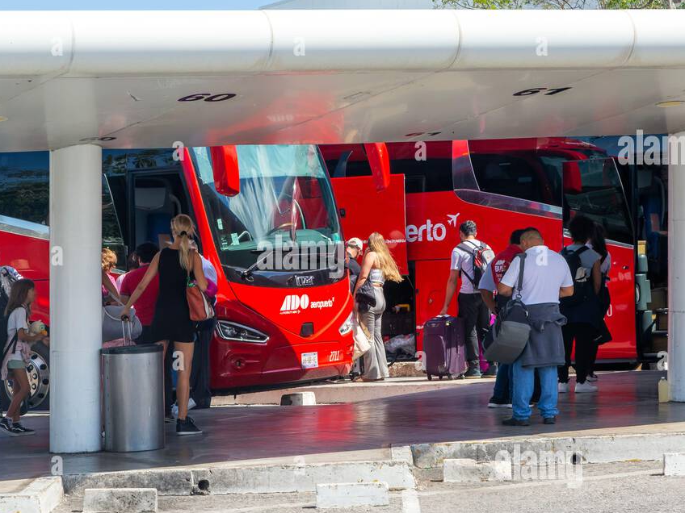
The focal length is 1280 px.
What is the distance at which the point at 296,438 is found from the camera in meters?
10.7

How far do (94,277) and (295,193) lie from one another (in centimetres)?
517

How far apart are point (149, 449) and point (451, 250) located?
771 cm

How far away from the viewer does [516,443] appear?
957 cm

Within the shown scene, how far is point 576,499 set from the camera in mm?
8284

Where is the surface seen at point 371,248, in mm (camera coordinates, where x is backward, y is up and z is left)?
(-15882, 94, -364)

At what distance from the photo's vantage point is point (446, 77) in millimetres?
8575

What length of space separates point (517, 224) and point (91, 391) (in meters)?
7.92

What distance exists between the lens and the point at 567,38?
832cm

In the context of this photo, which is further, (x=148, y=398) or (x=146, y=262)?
(x=146, y=262)

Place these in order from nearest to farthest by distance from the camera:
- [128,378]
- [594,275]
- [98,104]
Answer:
1. [98,104]
2. [128,378]
3. [594,275]

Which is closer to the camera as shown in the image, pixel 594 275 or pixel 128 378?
pixel 128 378

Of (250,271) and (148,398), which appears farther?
(250,271)

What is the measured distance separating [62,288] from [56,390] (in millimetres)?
834

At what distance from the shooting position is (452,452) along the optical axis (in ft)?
31.5

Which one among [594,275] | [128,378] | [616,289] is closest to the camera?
[128,378]

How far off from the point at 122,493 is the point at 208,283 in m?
5.44

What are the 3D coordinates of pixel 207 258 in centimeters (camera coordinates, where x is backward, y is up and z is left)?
(-1411, -2, 149)

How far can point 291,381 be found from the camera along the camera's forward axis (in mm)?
14889

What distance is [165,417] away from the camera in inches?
477

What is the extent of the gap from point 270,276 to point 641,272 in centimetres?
519

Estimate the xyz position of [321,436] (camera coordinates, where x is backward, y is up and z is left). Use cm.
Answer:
(-1075, -152, 17)

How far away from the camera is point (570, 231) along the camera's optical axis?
12.9m
